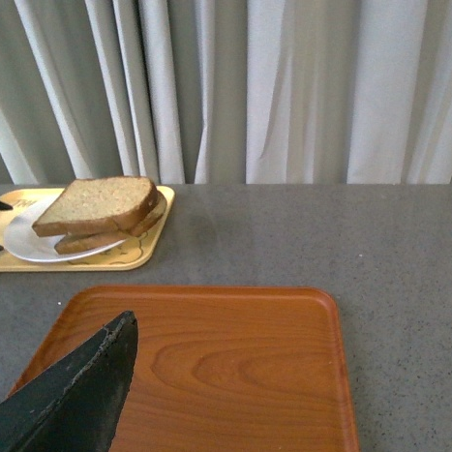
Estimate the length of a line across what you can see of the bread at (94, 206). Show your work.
Real size ~ 14.4 cm
Edge pixels: (45, 210), (156, 201)
Apparent size = sqrt((156 - 45)**2 + (210 - 201)**2) = 111 px
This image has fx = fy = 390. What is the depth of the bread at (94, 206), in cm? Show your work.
Distance = focal length * real size / apparent size = 390 * 14.4 / 111 = 50.6 cm
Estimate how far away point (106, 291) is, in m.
0.47
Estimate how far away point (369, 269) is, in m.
0.50
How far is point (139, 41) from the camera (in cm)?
58.5
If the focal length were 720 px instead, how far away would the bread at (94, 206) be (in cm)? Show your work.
Distance = focal length * real size / apparent size = 720 * 14.4 / 111 = 93.4 cm
